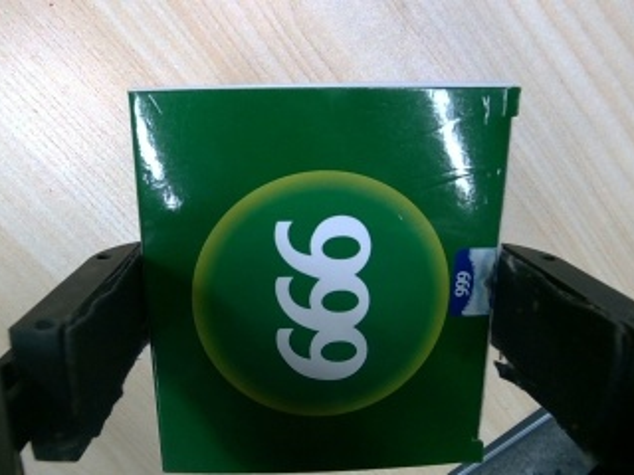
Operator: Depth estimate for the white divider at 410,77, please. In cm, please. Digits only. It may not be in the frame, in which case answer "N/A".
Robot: N/A
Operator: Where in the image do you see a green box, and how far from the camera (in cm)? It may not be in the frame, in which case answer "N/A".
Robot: 321,278, 7.8 centimeters
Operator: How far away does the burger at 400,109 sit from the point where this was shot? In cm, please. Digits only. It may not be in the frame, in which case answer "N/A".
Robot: N/A
